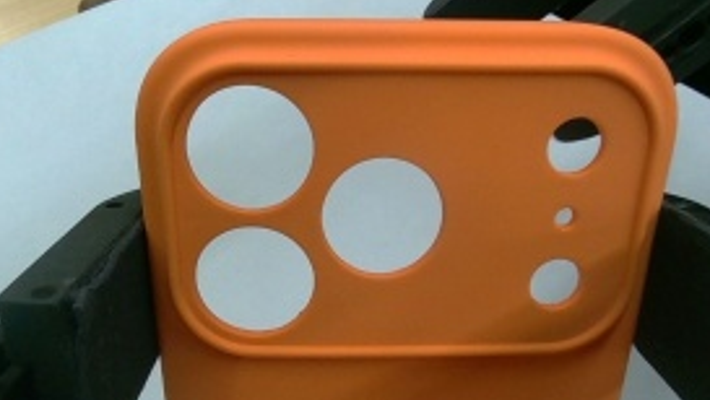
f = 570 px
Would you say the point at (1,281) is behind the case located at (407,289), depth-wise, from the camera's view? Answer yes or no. yes
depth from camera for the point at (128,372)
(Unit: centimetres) Approximately 7.2 cm.
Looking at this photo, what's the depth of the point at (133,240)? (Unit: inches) Approximately 2.9 in.
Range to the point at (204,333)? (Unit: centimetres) That's 7.6 cm.
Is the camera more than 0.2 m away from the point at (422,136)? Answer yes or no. no
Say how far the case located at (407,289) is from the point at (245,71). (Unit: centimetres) roughly 3.5 cm
